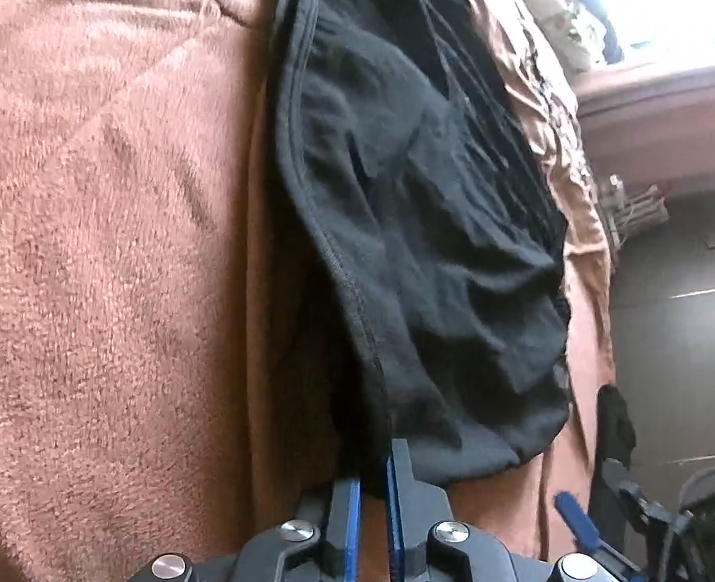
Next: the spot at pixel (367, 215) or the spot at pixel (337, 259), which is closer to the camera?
the spot at pixel (337, 259)
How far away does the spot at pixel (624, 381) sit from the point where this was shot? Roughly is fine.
136 cm
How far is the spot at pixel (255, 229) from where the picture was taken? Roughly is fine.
13 cm
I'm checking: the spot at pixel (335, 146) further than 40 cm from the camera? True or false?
false
